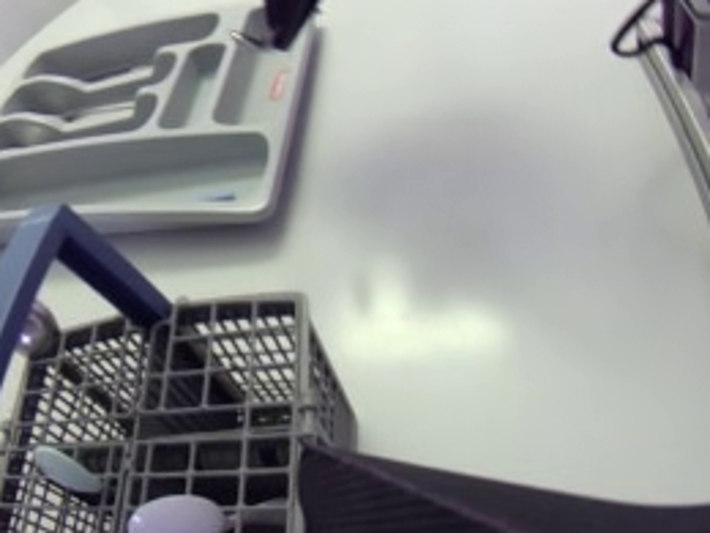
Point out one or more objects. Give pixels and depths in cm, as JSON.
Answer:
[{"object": "basket", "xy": [197, 400], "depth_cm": 25.6}, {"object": "pale spoon", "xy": [176, 517], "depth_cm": 18.8}, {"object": "organizer", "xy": [236, 165], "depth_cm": 50.1}]

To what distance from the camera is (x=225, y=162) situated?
1.644 feet

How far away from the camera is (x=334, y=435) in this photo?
0.986 ft

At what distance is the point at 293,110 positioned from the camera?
49.2cm

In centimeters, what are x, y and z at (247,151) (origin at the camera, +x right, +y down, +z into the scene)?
(-8.4, -9.3, 48.9)

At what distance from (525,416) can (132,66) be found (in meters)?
0.555

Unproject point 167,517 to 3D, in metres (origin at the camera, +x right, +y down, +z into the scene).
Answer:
(-0.058, 0.084, 0.186)

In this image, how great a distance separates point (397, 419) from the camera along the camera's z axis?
35.0cm

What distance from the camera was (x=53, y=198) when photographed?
0.549 metres

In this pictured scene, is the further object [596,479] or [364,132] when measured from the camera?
[364,132]

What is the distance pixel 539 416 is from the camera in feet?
1.089

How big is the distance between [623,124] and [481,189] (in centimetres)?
13.3

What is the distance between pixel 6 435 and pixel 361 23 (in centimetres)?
50.0

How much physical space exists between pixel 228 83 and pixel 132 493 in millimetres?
397

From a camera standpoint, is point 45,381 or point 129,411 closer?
point 129,411

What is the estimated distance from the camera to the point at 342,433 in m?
0.318

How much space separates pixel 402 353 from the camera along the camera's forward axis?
1.225ft

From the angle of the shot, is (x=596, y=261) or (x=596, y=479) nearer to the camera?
(x=596, y=479)
